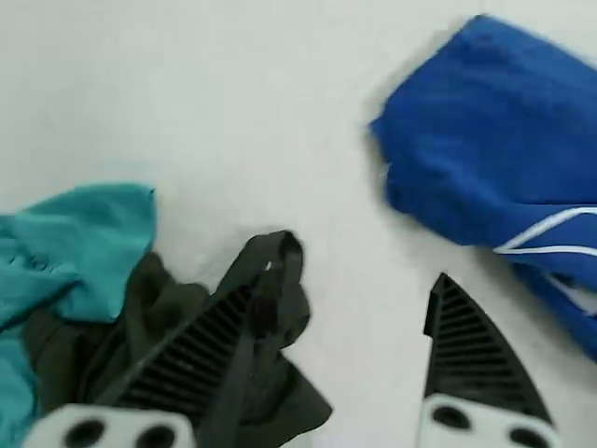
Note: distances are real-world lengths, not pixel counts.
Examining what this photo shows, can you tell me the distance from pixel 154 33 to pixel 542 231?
27.8 centimetres

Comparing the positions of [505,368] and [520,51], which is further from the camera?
[520,51]

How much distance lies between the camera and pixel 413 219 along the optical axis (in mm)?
262

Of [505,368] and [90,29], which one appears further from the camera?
[90,29]

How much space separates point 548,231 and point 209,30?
9.60 inches

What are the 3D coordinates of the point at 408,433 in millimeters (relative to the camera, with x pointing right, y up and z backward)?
(69, -130, -263)

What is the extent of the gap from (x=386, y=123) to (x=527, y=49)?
8.4cm

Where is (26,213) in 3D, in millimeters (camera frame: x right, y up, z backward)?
(-192, 8, -299)

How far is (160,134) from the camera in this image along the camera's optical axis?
0.297 meters

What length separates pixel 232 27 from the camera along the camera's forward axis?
0.941 feet

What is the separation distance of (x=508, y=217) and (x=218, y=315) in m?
0.174

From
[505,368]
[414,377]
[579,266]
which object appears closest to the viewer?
[505,368]

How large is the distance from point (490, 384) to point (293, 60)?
0.243 metres

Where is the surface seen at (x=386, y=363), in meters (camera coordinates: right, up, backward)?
(0.056, -0.087, -0.265)

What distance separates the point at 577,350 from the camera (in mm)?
243

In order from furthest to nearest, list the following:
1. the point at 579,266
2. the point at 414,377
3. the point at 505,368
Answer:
the point at 414,377 > the point at 579,266 > the point at 505,368

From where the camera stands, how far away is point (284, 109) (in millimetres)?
279

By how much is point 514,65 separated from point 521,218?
0.276 feet

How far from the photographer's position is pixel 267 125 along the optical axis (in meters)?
0.281

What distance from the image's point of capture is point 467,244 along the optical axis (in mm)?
242

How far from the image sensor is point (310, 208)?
27.5 cm

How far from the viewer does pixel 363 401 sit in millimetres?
268
